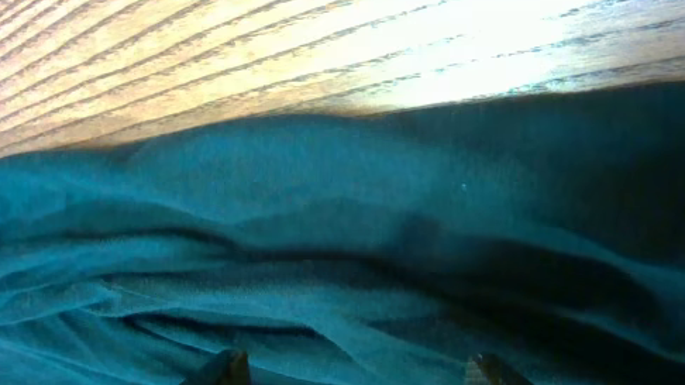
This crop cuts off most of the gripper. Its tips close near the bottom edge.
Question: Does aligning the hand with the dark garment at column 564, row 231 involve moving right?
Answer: Yep.

